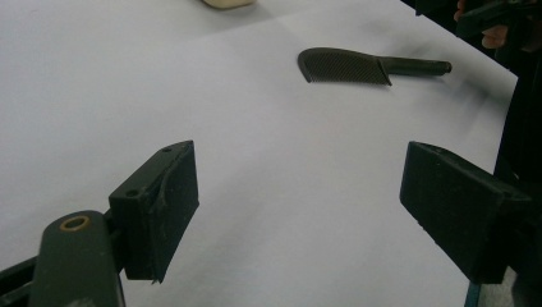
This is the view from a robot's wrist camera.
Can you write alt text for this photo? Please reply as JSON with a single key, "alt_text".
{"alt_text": "Open black gripper jaws above a white surface with a dark handled comb lying on it and a pale object cut off at the top edge."}
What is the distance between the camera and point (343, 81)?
Roughly 292mm from the viewpoint.
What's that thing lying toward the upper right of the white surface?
A dark comb with a handle.
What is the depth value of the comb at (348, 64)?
Somewhere near 303mm.
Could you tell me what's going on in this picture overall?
A robot gripper with two black jaws is held open over a white surface. A dark handled comb lies on the surface beyond the jaws, and a pale object is partly cut off at the top edge. More dark equipment shows at the upper right.
